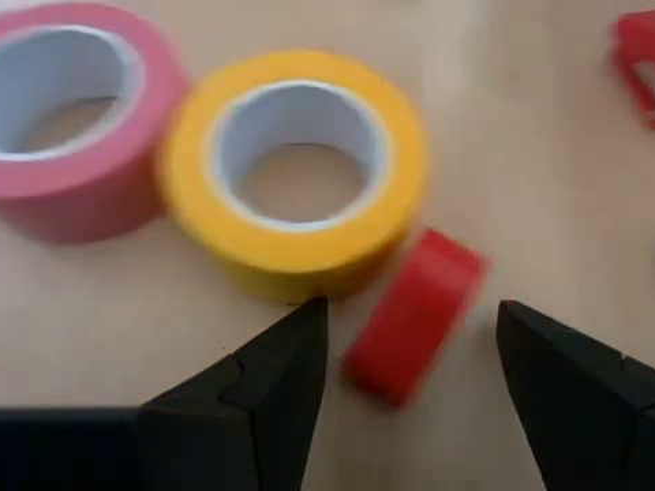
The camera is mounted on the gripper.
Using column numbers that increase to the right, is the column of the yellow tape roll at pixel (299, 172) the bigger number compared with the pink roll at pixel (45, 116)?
yes
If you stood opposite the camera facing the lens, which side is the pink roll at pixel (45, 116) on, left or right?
right
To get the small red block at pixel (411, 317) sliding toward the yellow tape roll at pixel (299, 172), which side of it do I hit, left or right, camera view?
right
